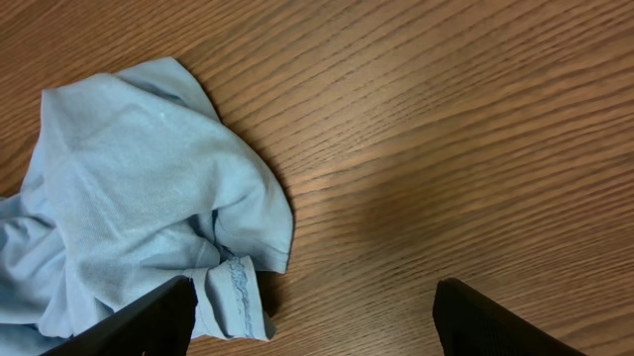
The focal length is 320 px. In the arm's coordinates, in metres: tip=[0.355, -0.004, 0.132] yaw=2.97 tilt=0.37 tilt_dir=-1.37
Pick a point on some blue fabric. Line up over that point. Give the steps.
Blue fabric: at (149, 203)
Spot straight below the gripper: (342, 208)
Gap right in the picture ≈ -0.121 m
Gap up in the picture ≈ 0.007 m
Picture right, in the arm's axes = (cos(yaw), sin(yaw)) = (cos(2.97), sin(2.97)) = (-0.985, 0.171)
Picture up, in the arm's axes = (-sin(yaw), cos(yaw)) = (-0.171, -0.985)
Move = gap right * picture right + gap up * picture up = -0.121 * (-0.985, 0.171) + 0.007 * (-0.171, -0.985) = (0.118, -0.028) m
Goal = tip + move = (0.355, -0.004) + (0.118, -0.028) = (0.473, -0.032) m
Length of the move = sqrt(0.118^2 + (-0.028)^2) = 0.121 m
Lined up before moving (within 0.02 m)? 0.121 >= 0.02, so no
